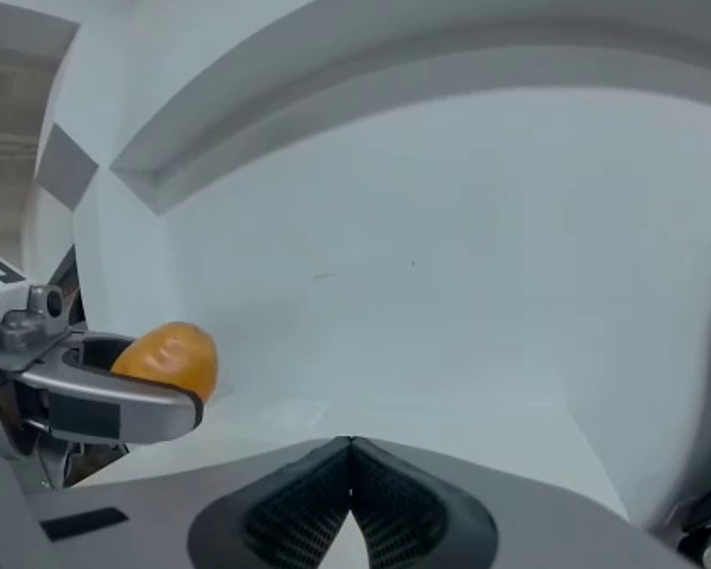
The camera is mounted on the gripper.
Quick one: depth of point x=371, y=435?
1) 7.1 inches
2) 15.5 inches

2

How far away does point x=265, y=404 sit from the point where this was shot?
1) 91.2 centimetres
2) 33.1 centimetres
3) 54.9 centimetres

3

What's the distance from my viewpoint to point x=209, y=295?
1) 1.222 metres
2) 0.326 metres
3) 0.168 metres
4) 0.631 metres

4

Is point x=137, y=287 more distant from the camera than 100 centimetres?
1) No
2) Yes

1

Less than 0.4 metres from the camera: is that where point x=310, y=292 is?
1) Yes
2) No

2

